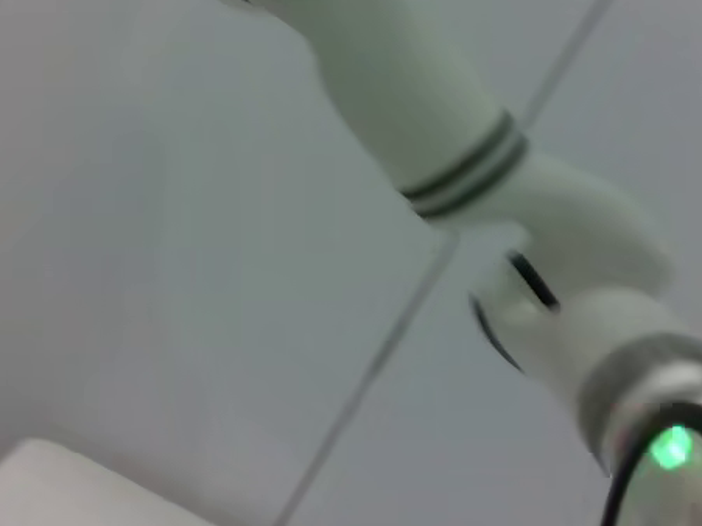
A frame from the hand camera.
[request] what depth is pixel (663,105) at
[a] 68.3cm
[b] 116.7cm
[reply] a
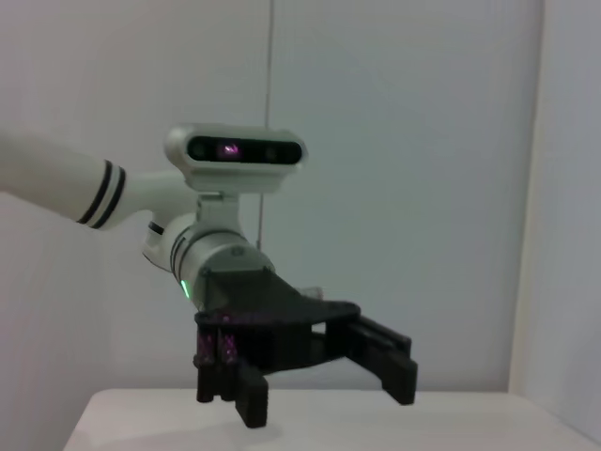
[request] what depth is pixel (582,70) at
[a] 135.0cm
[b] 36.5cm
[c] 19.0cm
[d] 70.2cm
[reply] d
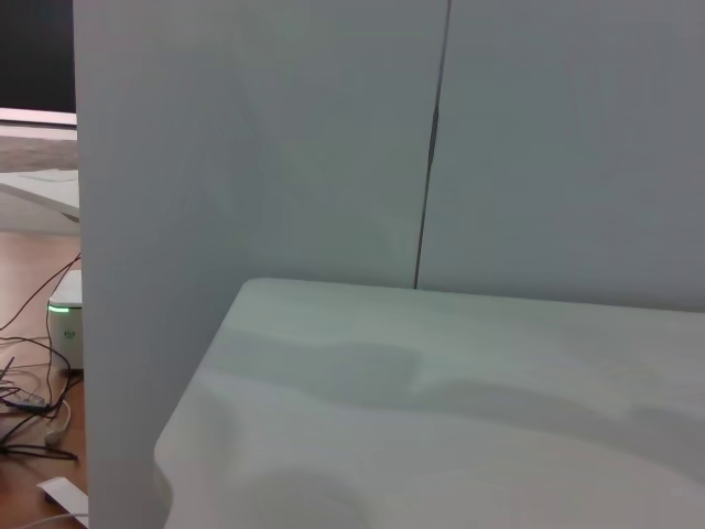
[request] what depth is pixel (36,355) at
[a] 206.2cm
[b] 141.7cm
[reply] a
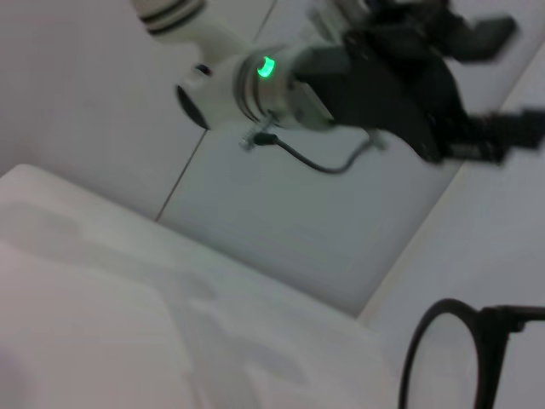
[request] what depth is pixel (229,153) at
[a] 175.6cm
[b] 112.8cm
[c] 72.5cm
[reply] c
